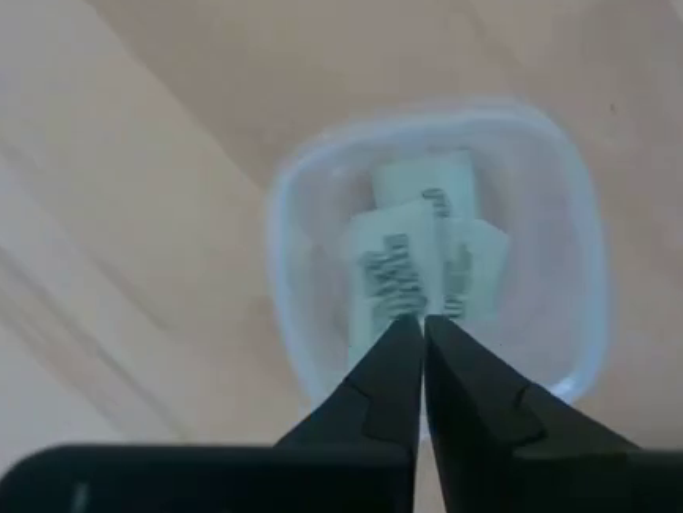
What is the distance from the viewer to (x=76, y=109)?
0.643 feet

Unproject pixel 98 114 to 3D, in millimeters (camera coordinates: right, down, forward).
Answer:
(-90, -53, 195)

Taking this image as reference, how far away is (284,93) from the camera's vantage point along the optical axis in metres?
0.182

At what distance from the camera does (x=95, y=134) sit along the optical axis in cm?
19.7

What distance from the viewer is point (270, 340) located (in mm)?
202

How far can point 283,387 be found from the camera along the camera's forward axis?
0.206 meters

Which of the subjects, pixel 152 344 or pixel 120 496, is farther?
pixel 152 344

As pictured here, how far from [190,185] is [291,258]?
4.6cm

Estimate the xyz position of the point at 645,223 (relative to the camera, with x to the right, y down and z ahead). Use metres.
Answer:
(0.104, -0.011, 0.168)

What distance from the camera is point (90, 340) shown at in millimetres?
216

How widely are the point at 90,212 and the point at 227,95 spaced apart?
2.83 inches

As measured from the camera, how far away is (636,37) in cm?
15.7

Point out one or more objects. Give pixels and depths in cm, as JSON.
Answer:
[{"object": "bin", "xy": [562, 218], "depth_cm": 17.3}]

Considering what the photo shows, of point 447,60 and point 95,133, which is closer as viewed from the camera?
point 447,60

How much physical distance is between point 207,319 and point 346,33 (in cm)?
11.9

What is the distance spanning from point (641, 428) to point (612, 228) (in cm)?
7.7

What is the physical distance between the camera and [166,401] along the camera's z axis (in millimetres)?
216

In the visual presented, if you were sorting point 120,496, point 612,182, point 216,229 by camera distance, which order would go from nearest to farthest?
1. point 120,496
2. point 612,182
3. point 216,229
